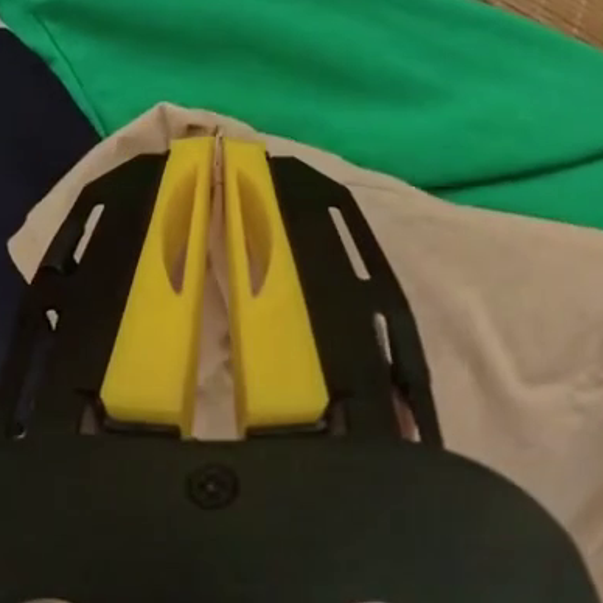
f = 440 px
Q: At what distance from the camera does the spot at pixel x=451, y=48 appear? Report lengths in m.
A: About 0.215m from the camera.
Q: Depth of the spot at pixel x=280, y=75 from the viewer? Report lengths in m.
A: I'd estimate 0.214m.
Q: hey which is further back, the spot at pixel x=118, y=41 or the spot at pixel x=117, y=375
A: The farther one is the spot at pixel x=118, y=41.
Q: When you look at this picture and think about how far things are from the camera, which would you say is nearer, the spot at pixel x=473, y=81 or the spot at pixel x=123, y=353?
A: The spot at pixel x=123, y=353 is nearer the lens.
